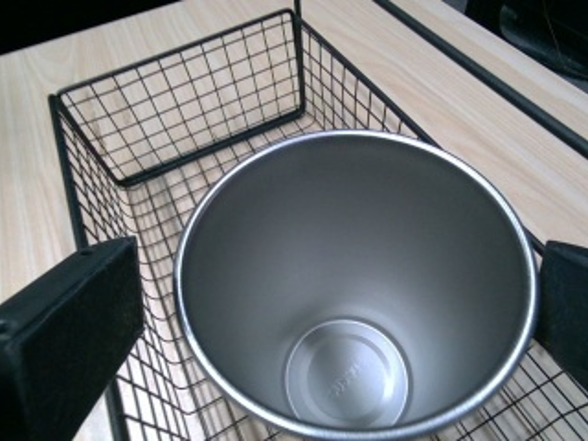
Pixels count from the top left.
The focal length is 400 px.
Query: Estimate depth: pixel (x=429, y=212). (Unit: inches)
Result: 4.6 in
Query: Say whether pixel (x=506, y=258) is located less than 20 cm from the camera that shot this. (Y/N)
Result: Y
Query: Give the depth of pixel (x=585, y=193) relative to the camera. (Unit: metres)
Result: 0.240 m
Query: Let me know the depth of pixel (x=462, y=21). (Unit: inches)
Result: 14.1 in
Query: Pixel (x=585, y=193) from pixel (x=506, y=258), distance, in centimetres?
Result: 19.1 cm
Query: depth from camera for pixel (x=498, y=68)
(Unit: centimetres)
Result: 31.5 cm
